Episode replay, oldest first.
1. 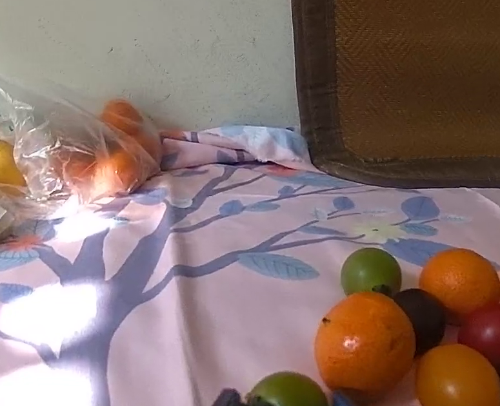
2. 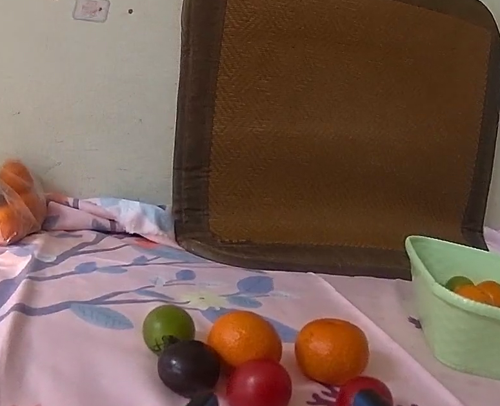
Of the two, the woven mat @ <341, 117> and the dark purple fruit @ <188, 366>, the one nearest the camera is the dark purple fruit.
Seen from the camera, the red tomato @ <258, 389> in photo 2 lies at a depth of 19.6 cm.
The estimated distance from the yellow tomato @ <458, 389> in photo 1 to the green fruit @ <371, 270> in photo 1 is 7.5 cm.
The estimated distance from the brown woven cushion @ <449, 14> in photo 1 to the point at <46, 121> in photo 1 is 35.8 cm.
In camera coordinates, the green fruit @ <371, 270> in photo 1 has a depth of 20.5 cm.
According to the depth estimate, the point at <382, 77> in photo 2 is 49.4 cm from the camera.
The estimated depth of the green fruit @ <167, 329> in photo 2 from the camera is 23.3 cm.
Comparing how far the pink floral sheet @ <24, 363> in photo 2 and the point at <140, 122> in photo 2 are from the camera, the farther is the point at <140, 122> in photo 2.
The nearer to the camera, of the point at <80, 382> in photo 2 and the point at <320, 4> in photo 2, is the point at <80, 382> in photo 2.
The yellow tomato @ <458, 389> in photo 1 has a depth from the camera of 13.9 cm.
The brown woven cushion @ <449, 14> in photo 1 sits 40.6 cm from the camera.
